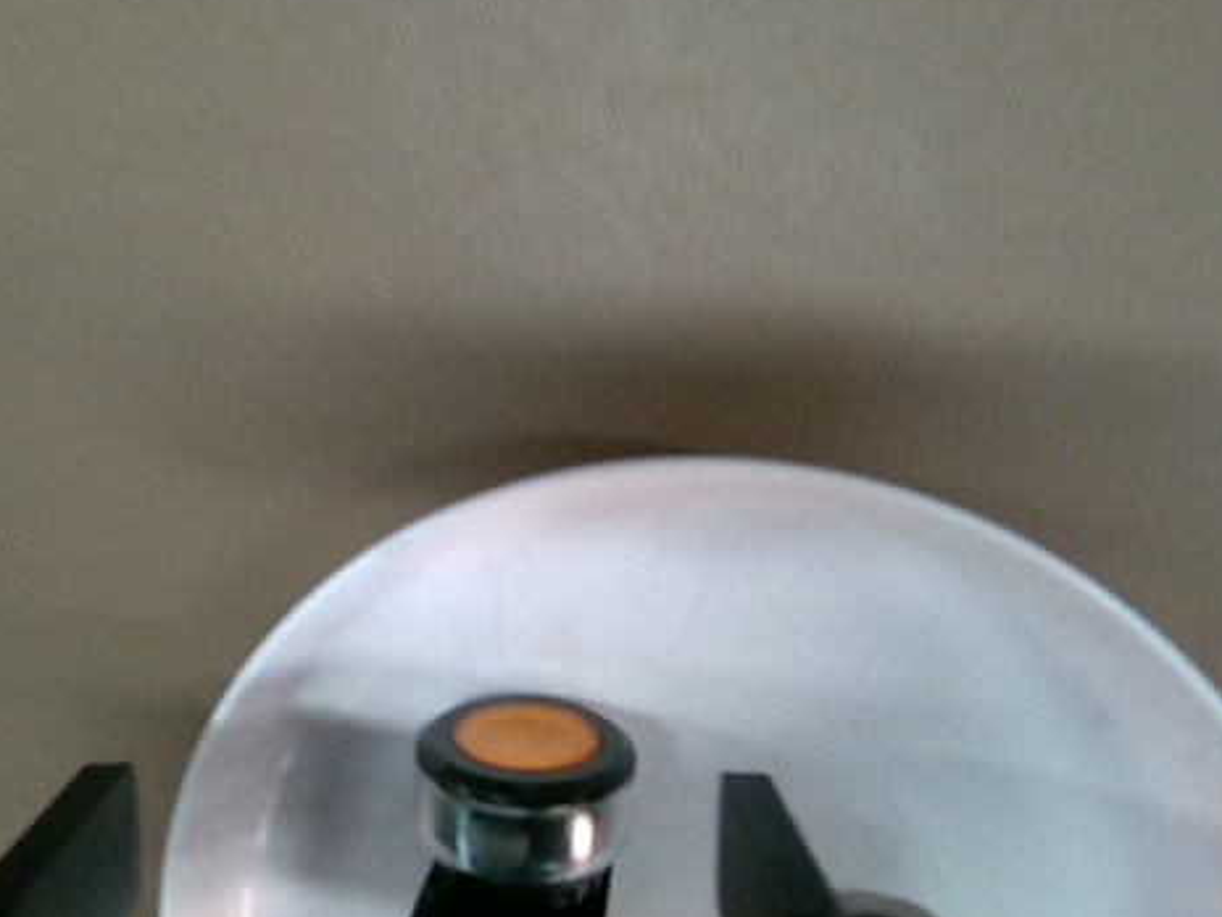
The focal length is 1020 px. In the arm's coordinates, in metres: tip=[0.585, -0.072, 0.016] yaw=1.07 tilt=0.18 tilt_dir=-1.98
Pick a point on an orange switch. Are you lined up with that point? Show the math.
Orange switch: pixel (522, 849)
Spot straight below the gripper: (437, 799)
Gap right in the picture ≈ 0.017 m
Gap up in the picture ≈ 0.001 m
Picture right, in the arm's axes = (cos(yaw), sin(yaw)) = (cos(1.07), sin(1.07)) = (0.480, 0.877)
Picture up, in the arm's axes = (-sin(yaw), cos(yaw)) = (-0.877, 0.480)
Move = gap right × picture right + gap up × picture up = 0.017 × (0.480, 0.877) + 0.001 × (-0.877, 0.480) = (0.007, 0.015) m
New position = tip + move = (0.585, -0.072) + (0.007, 0.015) = (0.592, -0.057) m
Length of the move = √(0.007² + 0.015²) = 0.017 m
Lined up (within 0.02 m)? 0.017 < 0.02, so yes
